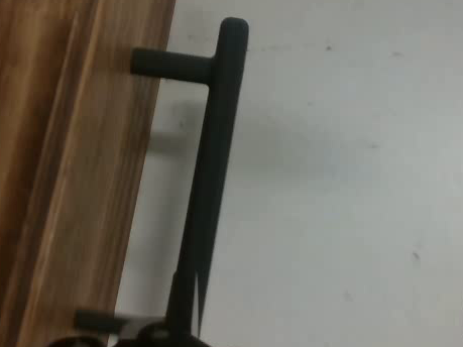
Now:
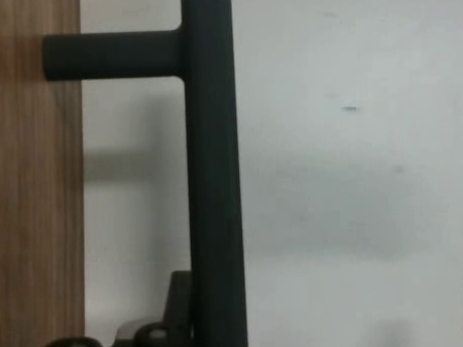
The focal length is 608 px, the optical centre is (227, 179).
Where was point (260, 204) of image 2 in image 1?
out of view
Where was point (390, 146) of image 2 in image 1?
out of view
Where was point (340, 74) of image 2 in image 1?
out of view
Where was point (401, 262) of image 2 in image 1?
out of view
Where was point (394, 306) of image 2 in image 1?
out of view
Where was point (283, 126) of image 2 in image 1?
out of view
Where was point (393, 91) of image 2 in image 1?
out of view
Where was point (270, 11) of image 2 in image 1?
out of view
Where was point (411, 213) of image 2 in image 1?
out of view
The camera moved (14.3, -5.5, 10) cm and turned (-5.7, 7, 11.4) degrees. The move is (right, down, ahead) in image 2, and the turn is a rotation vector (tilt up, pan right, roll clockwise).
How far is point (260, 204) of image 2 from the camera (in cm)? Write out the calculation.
Same point in image 1: out of view, so can't triangulate
Depth ~ 25.0 cm
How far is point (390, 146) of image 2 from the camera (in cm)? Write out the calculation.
Same point in image 1: out of view, so can't triangulate
Depth ~ 25.2 cm
